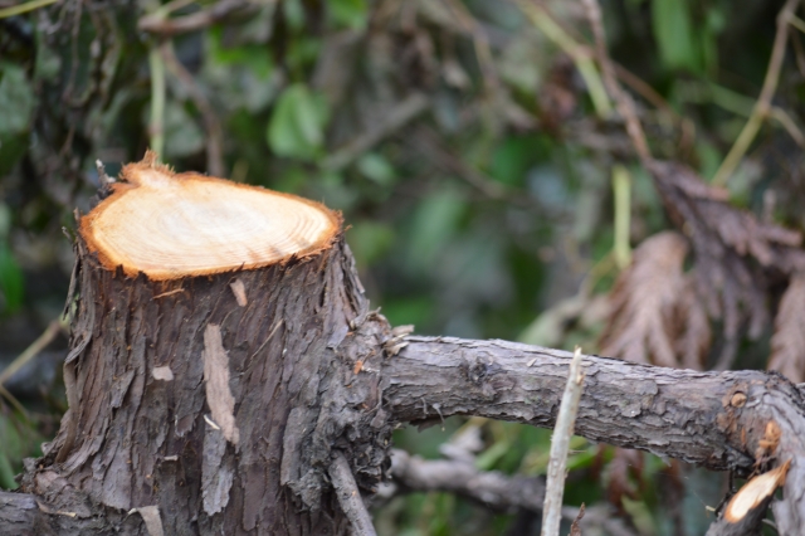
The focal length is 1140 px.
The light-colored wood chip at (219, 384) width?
Approx. 1.2 cm

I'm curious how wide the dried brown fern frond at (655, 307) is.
Approx. 7.0 cm

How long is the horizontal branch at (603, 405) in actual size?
Approx. 20.7 cm

